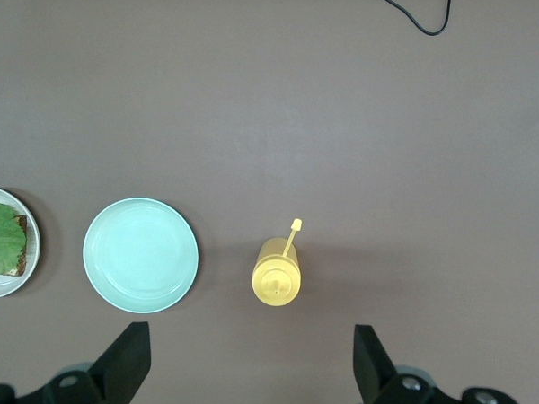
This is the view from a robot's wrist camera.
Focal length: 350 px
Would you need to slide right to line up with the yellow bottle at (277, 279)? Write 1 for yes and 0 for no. 1
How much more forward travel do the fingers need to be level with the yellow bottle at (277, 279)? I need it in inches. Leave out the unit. 10.3
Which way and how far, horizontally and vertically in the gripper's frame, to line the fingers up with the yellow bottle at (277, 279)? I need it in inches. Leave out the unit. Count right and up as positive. 0.5, -2.4
